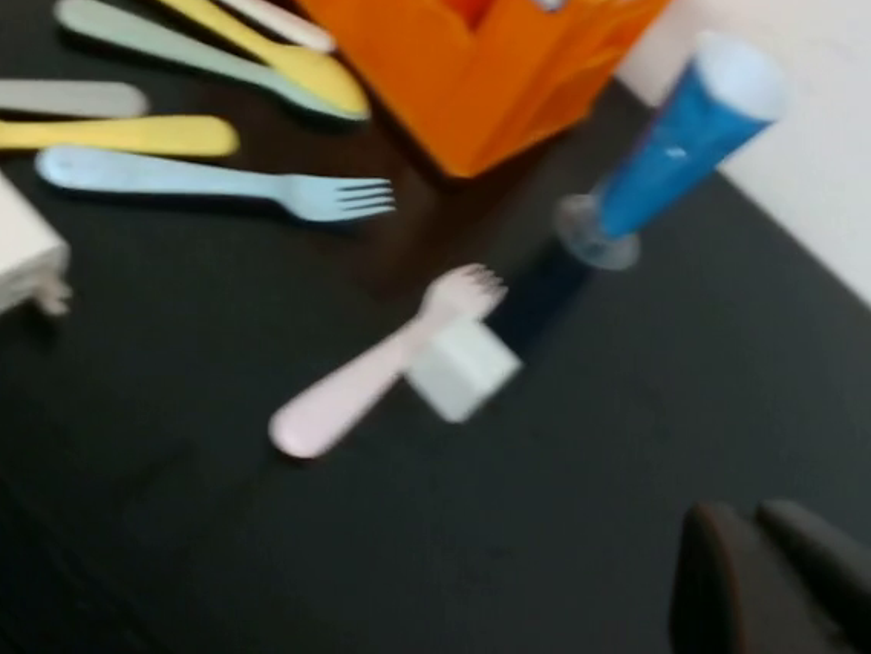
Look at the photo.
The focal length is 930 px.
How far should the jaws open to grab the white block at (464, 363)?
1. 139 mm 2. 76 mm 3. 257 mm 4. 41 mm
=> 4
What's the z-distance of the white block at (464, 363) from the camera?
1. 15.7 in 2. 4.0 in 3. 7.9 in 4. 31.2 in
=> 1
